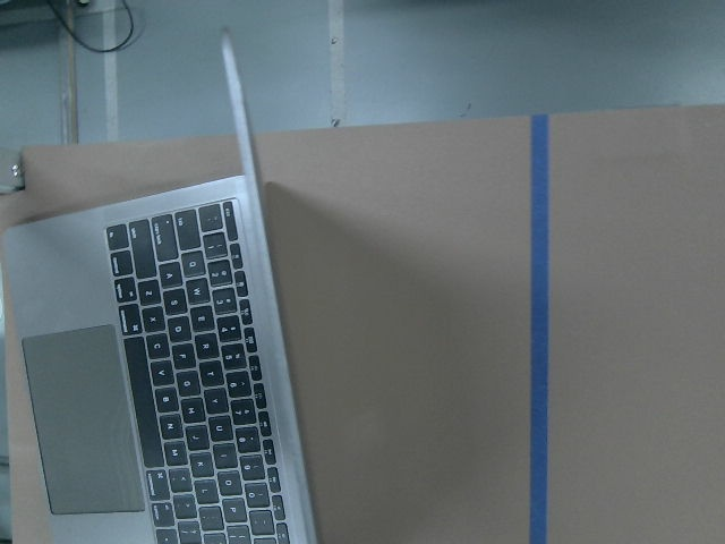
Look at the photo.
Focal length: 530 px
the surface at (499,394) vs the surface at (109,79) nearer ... the surface at (499,394)
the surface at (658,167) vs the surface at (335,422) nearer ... the surface at (658,167)
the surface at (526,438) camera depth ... 33 cm
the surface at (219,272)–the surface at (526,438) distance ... 23 cm
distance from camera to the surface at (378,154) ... 34 cm
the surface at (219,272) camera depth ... 36 cm
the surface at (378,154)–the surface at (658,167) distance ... 17 cm
